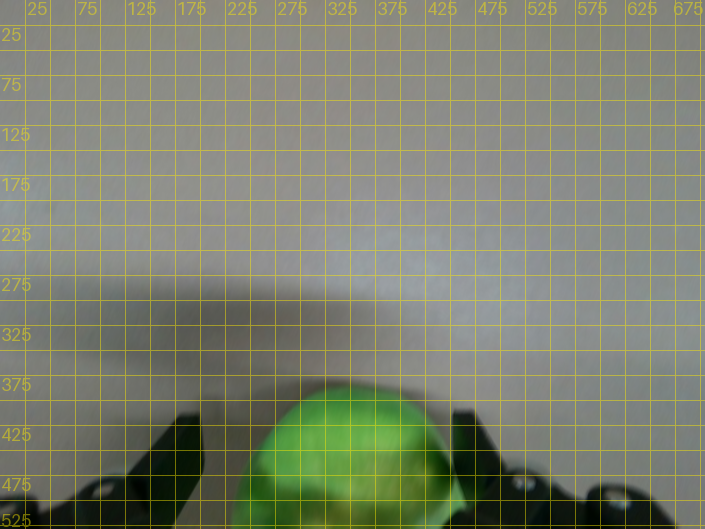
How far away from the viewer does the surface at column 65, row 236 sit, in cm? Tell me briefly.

The depth is 18.7 cm.

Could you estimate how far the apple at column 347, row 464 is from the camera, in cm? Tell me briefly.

14.0 cm from the camera.

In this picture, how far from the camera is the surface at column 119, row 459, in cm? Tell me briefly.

The depth is 18.1 cm.

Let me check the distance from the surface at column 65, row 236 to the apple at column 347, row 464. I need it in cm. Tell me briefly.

Somewhere around 15.6 cm.

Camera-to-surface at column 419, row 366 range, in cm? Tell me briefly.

Roughly 18.7 cm.

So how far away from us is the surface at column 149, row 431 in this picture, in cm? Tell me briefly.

18.2 cm.

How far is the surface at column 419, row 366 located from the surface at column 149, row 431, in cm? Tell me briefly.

12.0 cm or so.

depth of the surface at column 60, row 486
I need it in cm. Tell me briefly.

I'd say 17.9 cm.

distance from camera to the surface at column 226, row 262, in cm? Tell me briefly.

It's about 18.8 cm away.

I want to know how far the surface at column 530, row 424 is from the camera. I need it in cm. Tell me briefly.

18.6 cm.

